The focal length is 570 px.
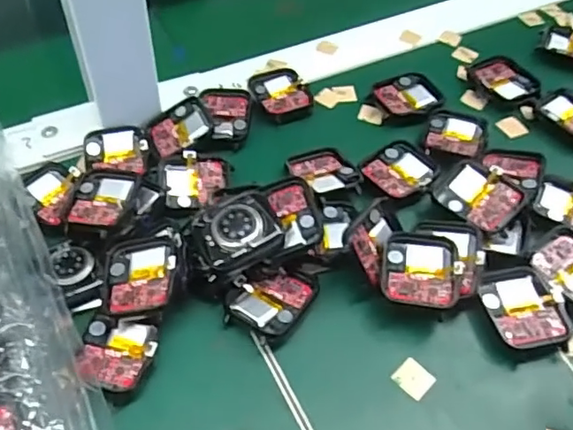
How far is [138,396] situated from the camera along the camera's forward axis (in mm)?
259

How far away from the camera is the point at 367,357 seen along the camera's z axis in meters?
0.282

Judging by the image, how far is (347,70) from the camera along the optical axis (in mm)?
415

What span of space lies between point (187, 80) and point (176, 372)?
0.216 metres

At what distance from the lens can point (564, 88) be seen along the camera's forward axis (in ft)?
1.295

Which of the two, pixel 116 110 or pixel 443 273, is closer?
pixel 443 273

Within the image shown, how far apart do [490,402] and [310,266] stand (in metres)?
0.107

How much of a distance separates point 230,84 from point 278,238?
0.530ft

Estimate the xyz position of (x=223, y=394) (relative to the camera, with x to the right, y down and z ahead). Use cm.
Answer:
(-3.0, 8.4, 26.6)

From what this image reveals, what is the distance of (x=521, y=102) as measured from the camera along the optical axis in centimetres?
39.7

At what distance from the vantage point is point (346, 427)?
0.857ft

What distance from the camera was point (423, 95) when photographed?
1.296 ft

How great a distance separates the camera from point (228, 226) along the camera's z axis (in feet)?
0.921

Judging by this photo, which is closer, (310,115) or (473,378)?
(473,378)

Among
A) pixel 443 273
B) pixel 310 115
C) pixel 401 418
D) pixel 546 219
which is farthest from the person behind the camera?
pixel 310 115

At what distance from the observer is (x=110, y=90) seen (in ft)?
1.092

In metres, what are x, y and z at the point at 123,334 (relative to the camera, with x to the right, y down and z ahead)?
(-0.080, 0.059, 0.274)

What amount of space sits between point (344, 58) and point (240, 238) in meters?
0.202

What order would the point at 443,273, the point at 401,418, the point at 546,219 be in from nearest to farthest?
the point at 401,418
the point at 443,273
the point at 546,219

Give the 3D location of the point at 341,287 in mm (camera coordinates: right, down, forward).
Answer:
(29, 38, 306)

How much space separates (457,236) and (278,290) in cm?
9.9

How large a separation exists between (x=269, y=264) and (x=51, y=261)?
0.113 m

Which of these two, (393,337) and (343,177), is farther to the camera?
(343,177)
